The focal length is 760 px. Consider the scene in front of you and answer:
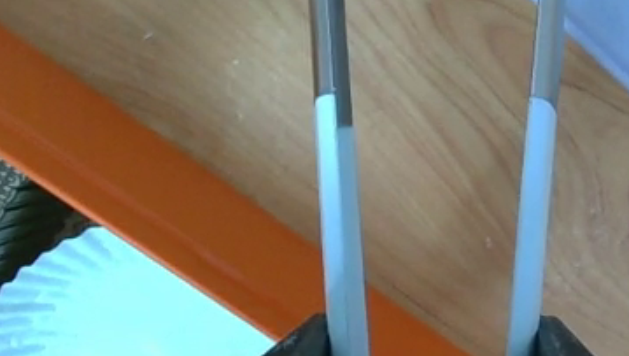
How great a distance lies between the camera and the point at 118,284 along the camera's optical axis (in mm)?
229

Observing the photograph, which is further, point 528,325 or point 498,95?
point 498,95

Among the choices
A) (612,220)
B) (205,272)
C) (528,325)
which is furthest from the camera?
(612,220)

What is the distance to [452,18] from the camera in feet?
0.686

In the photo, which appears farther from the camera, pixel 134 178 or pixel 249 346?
pixel 249 346

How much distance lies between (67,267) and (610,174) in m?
0.154

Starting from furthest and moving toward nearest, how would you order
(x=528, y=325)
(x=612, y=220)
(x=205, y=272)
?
(x=612, y=220)
(x=205, y=272)
(x=528, y=325)

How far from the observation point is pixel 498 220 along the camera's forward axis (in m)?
0.216

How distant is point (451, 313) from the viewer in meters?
0.224

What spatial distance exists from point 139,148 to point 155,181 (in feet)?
0.058

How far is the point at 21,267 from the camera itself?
215 millimetres

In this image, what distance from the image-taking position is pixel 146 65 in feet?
0.751

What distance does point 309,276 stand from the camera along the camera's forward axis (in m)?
0.205

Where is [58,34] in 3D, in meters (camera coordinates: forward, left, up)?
(0.232, 0.069, 0.040)

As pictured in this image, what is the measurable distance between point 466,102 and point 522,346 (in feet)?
0.333

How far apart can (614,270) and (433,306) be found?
0.056 m

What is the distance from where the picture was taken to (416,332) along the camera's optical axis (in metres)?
0.217

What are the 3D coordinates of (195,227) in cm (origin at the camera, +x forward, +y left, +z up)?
(19.1, 2.8, -1.2)

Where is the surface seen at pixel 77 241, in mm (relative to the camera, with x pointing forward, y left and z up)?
(214, 61, -17)

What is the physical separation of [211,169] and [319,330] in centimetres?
10.8

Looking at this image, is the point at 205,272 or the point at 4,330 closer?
the point at 205,272

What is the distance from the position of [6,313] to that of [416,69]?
0.131 metres

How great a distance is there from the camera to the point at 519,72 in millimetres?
208
